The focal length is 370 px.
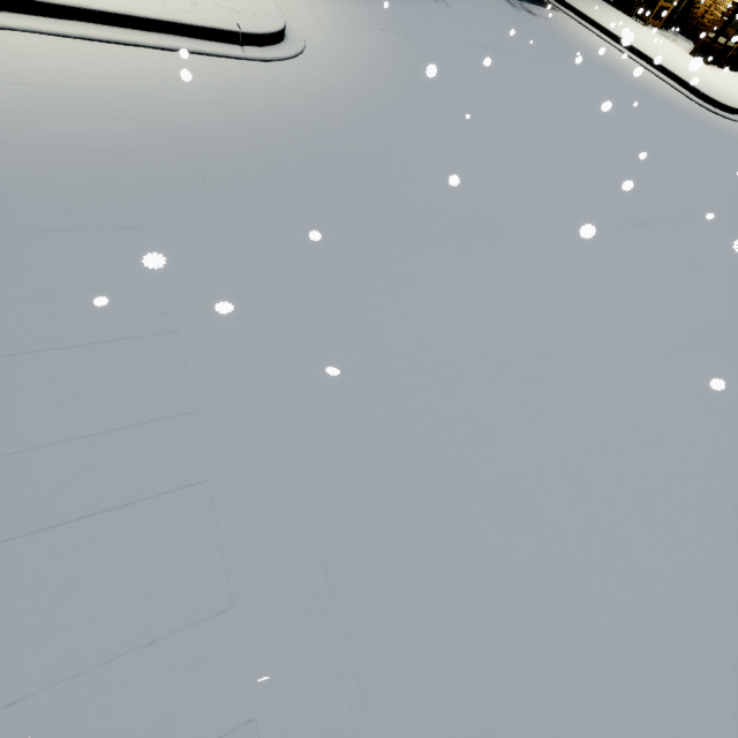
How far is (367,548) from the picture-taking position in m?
2.72

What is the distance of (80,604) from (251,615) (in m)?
0.99

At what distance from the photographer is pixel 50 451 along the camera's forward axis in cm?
255

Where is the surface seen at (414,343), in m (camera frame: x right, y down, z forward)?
(0.48, -0.27, 3.88)

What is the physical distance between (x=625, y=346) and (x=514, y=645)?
382cm

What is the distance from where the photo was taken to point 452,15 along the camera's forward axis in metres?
11.6

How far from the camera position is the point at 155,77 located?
17.9ft

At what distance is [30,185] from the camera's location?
148 inches

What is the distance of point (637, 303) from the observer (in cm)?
534

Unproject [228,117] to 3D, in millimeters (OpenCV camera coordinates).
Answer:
(-2036, -3662, 5363)

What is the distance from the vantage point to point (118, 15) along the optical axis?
18.8ft

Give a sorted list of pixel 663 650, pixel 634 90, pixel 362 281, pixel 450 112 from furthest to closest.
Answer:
pixel 634 90 → pixel 450 112 → pixel 362 281 → pixel 663 650

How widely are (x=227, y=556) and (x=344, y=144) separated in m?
5.78

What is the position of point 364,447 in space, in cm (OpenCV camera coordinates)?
(-3, 67, 314)

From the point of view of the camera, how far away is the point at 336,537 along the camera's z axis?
8.89ft

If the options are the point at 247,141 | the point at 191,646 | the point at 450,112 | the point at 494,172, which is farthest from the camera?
the point at 450,112

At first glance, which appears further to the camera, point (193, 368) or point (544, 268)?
point (544, 268)

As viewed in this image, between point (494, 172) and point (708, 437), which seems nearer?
point (708, 437)

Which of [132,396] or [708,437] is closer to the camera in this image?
[132,396]

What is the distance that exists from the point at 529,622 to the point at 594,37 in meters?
21.7

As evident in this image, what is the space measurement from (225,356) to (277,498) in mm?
1327

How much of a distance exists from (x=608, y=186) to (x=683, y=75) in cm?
1252

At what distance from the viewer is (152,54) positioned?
580 cm
